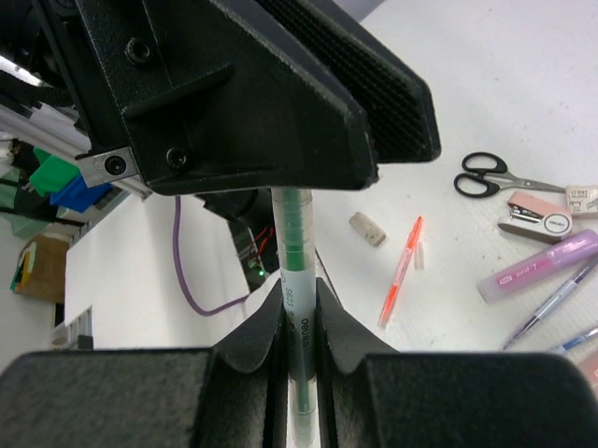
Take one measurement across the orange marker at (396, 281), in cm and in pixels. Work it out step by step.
True size ~ 14.4 cm
Opposite edges: (380, 327), (421, 216)
Size in pixels = sqrt((421 - 380)**2 + (327 - 216)**2) = 118 px
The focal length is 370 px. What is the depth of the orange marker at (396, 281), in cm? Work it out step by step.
Distance from the camera = focal length * true size / size in pixels = 370 * 14.4 / 118 = 45.2 cm
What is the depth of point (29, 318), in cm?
226.8
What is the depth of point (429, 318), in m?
0.41
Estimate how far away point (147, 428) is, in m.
0.03
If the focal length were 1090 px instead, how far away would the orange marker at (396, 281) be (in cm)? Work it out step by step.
Distance from the camera = focal length * true size / size in pixels = 1090 * 14.4 / 118 = 133.0 cm
